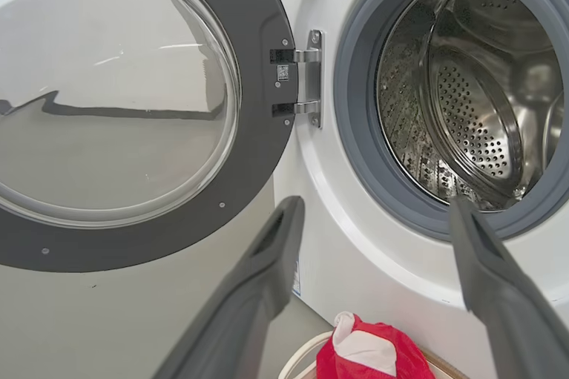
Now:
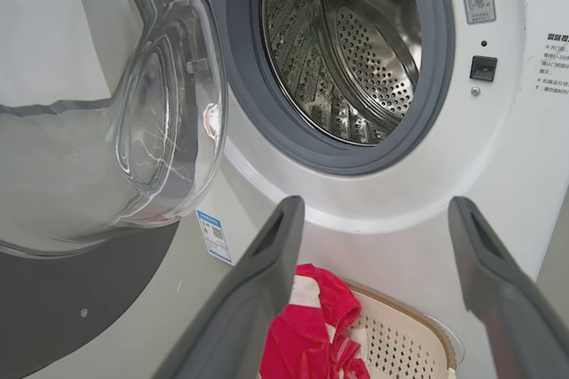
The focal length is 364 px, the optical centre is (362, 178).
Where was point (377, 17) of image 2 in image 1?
[483, 74]
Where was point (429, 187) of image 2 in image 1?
[539, 275]
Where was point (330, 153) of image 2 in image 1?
[428, 214]
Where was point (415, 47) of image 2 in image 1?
[521, 109]
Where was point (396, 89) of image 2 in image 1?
[490, 146]
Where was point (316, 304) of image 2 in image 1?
[391, 371]
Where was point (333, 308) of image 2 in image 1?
[407, 378]
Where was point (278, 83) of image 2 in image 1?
[381, 129]
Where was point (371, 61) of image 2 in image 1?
[468, 115]
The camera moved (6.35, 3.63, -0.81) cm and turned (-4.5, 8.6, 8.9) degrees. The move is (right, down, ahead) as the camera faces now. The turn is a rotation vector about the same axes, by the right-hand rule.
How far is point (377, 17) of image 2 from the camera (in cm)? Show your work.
Match in image 1: (483, 74)
Lens distortion: small
Corrected for the turn = (483, 74) rotated by (4.5, -8.6, -8.9) degrees = (408, 33)
Shift in x = 408 − 377 = 31 px
Pixels from centre = 408 − 362 = 46 px
Depth = (focal length × move right − pixels from centre × move ahead) / shift = (364 × 6.35 − 46 × (-0.81)) / 31 = (2311.4 − (-37.26)) / 31 = 2348.66 / 31 = 75.8 cm
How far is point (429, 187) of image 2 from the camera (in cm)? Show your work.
Match in image 1: (539, 275)
Lens distortion: small
Corrected for the turn = (539, 275) rotated by (4.5, -8.6, -8.9) degrees = (483, 218)
Shift in x = 483 − 429 = 54 px
Pixels from centre = 483 − 362 = 121 px
Depth = (focal length × move right − pixels from centre × move ahead) / shift = (364 × 6.35 − 121 × (-0.81)) / 54 = (2311.4 − (-98.01)) / 54 = 2409.41 / 54 = 44.6 cm
